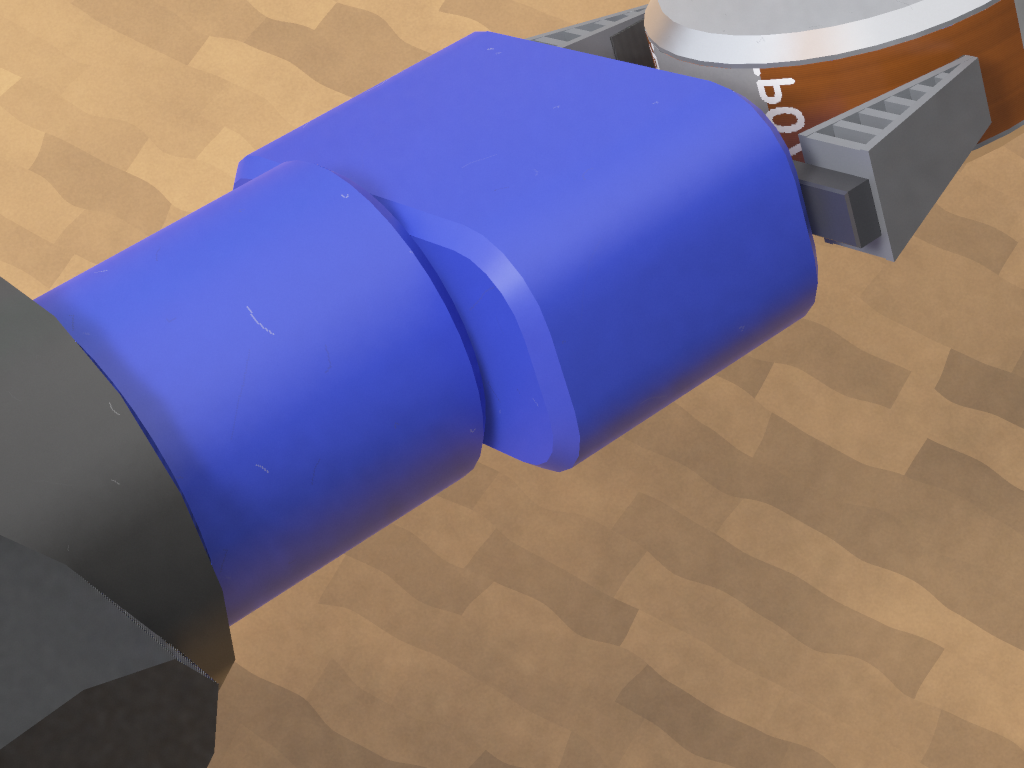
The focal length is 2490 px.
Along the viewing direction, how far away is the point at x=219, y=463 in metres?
0.404 m
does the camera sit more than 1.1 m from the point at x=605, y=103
No
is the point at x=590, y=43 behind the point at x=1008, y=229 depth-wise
No
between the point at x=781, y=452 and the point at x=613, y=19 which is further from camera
The point at x=781, y=452
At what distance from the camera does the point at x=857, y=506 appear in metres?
0.620 m
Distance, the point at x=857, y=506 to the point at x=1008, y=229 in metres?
0.091 m
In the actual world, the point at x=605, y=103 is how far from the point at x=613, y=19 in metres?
0.089 m
